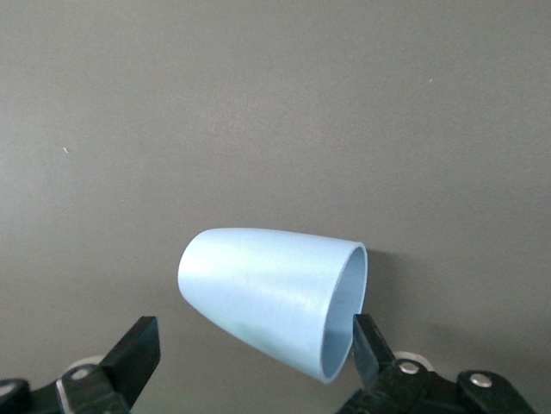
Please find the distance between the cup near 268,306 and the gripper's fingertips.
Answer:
approx. 0.6 inches
